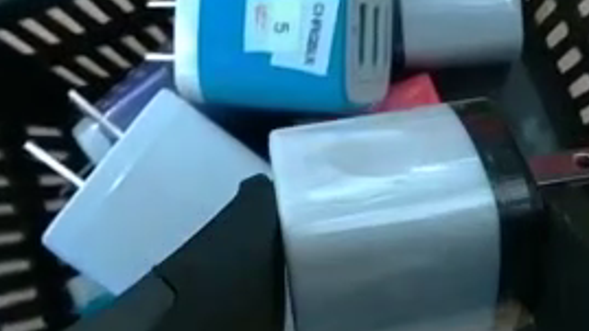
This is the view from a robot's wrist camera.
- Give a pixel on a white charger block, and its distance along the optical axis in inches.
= <382, 240>, 3 inches
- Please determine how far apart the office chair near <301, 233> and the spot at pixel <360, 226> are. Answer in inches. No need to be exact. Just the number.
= not in this picture
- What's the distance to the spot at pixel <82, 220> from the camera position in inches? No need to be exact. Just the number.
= 6
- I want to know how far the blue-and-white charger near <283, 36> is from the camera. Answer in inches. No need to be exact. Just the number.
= 5
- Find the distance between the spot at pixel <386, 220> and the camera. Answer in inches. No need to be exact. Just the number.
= 3
